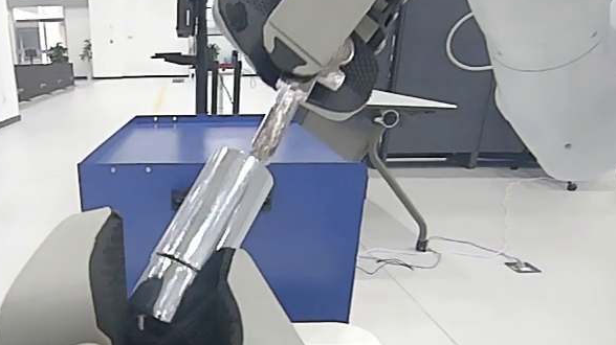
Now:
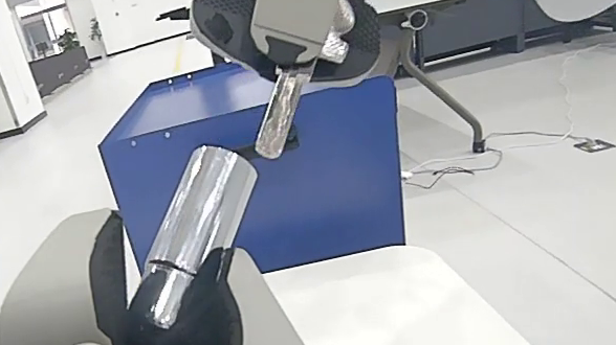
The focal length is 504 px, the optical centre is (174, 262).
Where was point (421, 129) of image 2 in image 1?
[373, 218]
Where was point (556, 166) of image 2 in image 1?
[487, 278]
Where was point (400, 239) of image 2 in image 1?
[344, 317]
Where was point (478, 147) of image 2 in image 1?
[420, 246]
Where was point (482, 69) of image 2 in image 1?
[436, 176]
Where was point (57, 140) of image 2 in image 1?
[25, 147]
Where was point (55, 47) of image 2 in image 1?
[43, 57]
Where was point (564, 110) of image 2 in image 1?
[501, 228]
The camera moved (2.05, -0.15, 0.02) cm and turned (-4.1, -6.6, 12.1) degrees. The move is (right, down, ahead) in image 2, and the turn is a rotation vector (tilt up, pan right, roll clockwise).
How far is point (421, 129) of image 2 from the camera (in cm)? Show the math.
In image 1: (373, 218)
Lens distortion: small
Without the rotation = (373, 218) rotated by (4.1, 6.6, -12.1) degrees = (427, 128)
Parallax in x = 427 - 421 = 6 px, too small to triangulate
Depth by eye ≈ 292.6 cm
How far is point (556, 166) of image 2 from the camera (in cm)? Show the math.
In image 1: (487, 278)
Lens distortion: too large to triangulate
Depth by eye ≈ 210.5 cm
